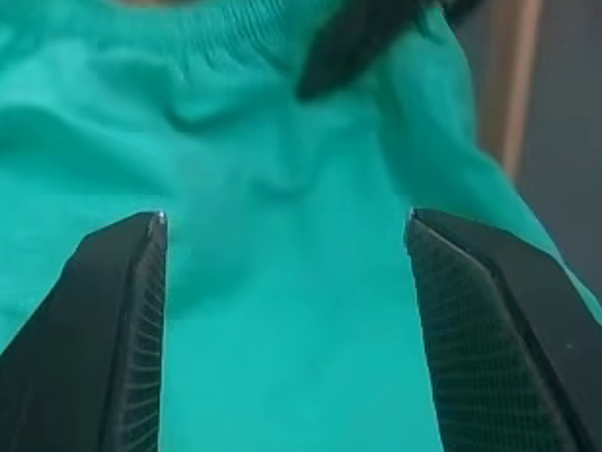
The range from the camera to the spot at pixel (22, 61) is 11.9 inches.
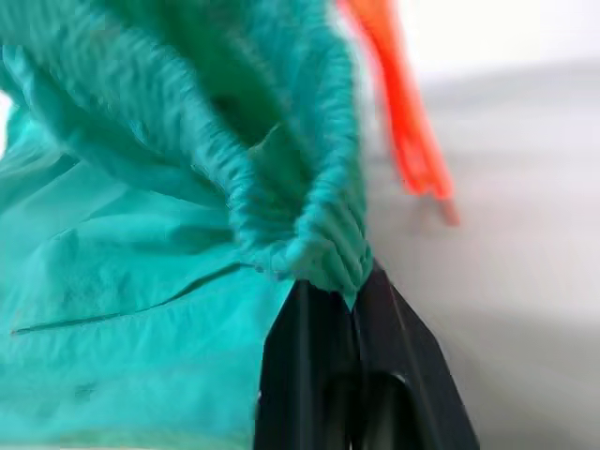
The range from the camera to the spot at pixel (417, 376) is 2.3 inches.
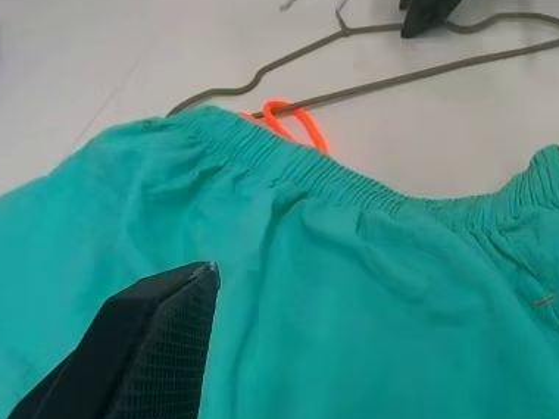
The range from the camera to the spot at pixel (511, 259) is 9.1 inches.
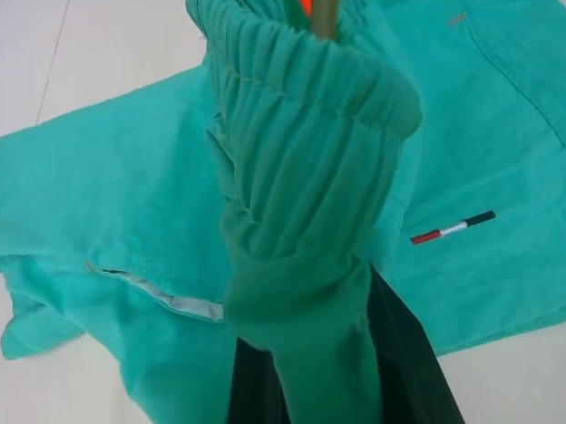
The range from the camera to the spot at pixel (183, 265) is 6.2 inches.
